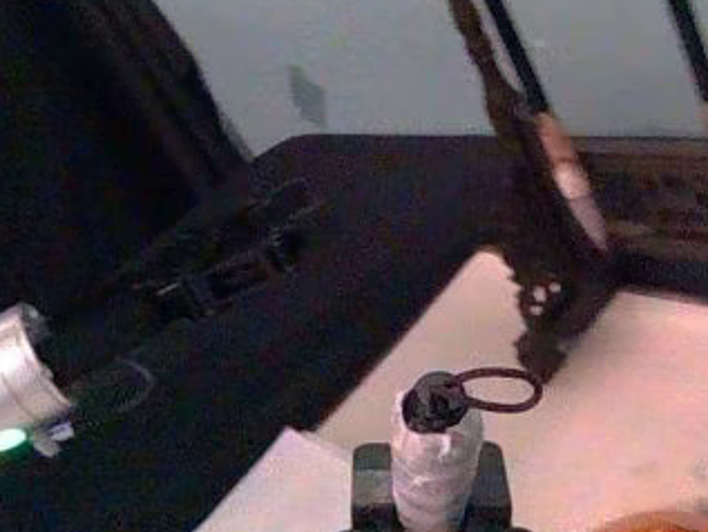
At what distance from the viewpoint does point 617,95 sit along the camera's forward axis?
0.58m

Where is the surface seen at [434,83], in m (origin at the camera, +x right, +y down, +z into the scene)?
(0.067, -0.153, 0.725)

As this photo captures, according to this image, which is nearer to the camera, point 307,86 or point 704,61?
point 704,61

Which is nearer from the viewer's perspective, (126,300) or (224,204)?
(126,300)

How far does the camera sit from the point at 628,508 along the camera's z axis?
14.16 inches

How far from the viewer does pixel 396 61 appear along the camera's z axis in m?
0.74

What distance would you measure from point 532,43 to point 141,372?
0.35 metres

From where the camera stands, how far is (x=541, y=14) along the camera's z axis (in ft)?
1.91

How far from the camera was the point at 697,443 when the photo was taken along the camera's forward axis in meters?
0.37

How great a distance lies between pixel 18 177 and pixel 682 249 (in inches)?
30.46

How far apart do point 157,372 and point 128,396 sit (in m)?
0.19

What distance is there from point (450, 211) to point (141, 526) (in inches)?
11.50

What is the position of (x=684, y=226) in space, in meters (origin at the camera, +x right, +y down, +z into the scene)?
(0.142, -0.017, 0.373)

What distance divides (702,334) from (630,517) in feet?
0.39

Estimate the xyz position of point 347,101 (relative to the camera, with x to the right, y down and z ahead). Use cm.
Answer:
(-0.6, -15.9, 84.2)

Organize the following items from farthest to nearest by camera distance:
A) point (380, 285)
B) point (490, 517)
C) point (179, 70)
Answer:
1. point (179, 70)
2. point (380, 285)
3. point (490, 517)

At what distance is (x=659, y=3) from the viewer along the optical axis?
0.51 meters

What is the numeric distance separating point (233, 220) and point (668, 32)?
0.29 meters

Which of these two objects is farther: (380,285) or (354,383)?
(380,285)

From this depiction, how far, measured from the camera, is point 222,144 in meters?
1.07

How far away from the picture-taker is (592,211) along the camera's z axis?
394 millimetres

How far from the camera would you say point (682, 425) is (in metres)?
0.38

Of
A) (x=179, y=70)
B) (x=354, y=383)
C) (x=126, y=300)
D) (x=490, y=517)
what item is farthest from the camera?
(x=179, y=70)
